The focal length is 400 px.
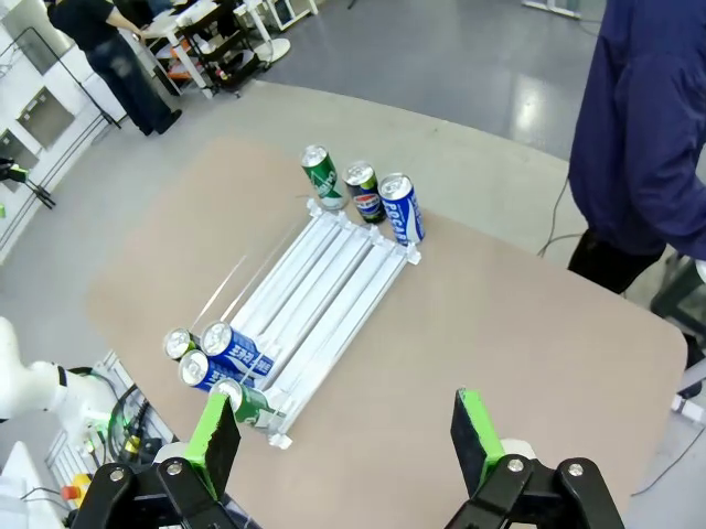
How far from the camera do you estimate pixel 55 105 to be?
2993 millimetres

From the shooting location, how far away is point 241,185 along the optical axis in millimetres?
882

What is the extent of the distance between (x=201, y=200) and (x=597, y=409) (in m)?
0.911

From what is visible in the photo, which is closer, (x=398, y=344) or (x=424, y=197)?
(x=398, y=344)

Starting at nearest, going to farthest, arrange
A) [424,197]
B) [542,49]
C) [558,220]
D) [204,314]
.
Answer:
[204,314] → [558,220] → [424,197] → [542,49]

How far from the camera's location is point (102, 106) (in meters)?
3.159

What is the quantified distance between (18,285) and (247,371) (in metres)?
3.571

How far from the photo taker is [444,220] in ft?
2.221

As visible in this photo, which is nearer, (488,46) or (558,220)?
(558,220)

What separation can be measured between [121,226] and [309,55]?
1.896 metres

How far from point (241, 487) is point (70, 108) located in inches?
168.96

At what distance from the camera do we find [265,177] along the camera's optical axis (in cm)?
86.6

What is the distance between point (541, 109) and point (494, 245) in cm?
171.1

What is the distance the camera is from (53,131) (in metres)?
3.091

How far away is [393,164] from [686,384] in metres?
1.637

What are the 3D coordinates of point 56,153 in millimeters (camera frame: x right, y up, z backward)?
(-3095, 1263, -3221)

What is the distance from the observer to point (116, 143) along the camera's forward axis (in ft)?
10.362

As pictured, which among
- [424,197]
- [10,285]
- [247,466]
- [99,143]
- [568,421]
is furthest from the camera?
[99,143]

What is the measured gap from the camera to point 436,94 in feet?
7.063

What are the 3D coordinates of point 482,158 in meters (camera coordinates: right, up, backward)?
(0.632, 0.573, -1.844)

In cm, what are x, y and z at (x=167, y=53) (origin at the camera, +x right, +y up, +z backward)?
(-154.2, 183.0, -270.4)

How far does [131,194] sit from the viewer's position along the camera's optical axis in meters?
2.616
